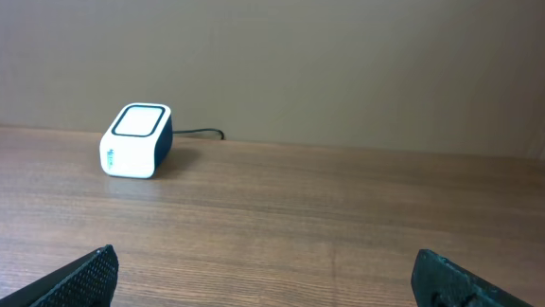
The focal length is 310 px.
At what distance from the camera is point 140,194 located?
44.9cm

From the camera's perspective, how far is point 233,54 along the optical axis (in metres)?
0.572

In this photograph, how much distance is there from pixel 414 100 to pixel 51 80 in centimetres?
72.7

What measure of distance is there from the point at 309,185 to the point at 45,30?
22.48 inches

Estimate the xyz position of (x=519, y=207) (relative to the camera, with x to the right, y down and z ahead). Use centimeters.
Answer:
(37.9, 8.2, 47.6)

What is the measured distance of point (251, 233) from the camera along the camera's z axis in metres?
0.386

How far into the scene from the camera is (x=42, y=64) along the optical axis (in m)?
0.594

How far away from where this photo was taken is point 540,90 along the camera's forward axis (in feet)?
1.906

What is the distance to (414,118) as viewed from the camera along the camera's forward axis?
2.017 ft

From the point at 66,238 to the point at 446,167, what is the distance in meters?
0.621

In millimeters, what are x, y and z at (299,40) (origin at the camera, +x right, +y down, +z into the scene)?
(49, -206, 556)

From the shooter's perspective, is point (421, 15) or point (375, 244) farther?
point (421, 15)

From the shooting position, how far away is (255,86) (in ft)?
1.963

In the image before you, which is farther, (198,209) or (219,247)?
(198,209)

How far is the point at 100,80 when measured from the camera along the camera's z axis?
1.979 feet

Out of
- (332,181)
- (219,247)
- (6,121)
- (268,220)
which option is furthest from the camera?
(6,121)

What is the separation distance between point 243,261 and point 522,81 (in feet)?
1.984
